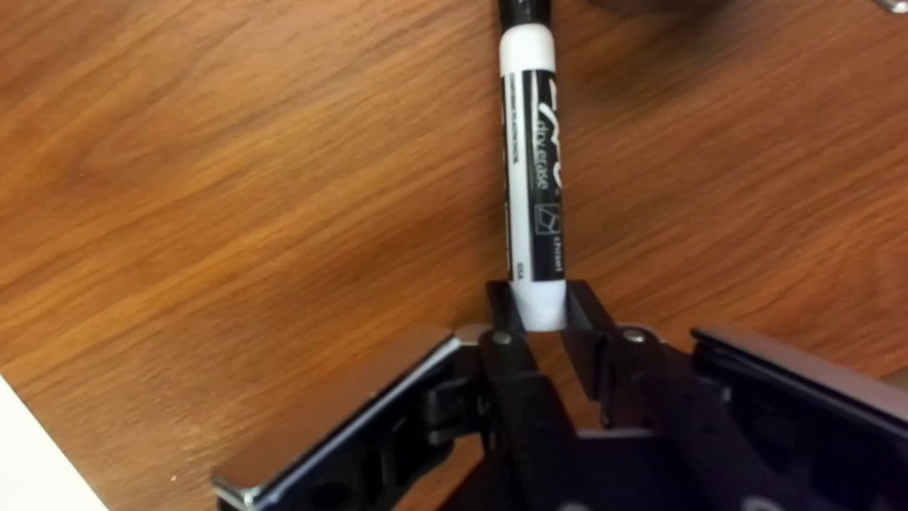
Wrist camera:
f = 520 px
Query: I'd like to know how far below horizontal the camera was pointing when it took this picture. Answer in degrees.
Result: 78
